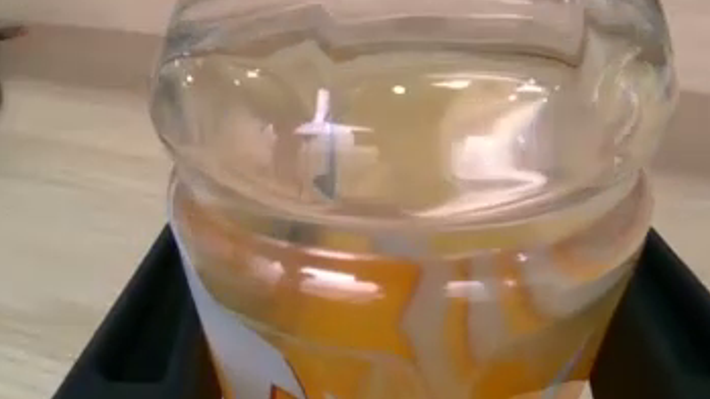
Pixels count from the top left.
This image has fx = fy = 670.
(1) Compute the depth of the spot at pixel 694,316 in camera coordinates. Use millimeters. Just the number.
Solution: 90
(2) Distance from the spot at pixel 88,391 to the spot at pixel 694,82 in millimeters? Just the number.
Solution: 543
(3) distance from the spot at pixel 694,316 to the spot at pixel 78,298 in millimeters? Just the number.
Solution: 339
(4) Which is at a greater distance from the camera, the spot at pixel 78,298 or the spot at pixel 88,391?
Solution: spot at pixel 78,298
